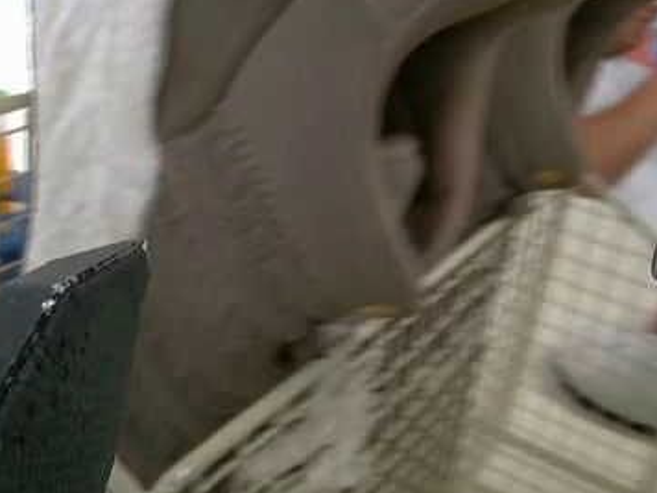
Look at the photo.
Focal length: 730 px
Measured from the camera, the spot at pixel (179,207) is 15.0cm away.
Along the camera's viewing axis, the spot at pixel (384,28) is 13.0cm out.
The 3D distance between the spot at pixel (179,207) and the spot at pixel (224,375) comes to 4.2cm.
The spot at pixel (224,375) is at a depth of 16.8cm.
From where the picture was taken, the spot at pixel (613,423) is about 43.9cm away.
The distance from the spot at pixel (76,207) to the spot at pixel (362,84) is 7.0cm.
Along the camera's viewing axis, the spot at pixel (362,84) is 13.3cm out.
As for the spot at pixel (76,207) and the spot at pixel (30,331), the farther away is the spot at pixel (76,207).
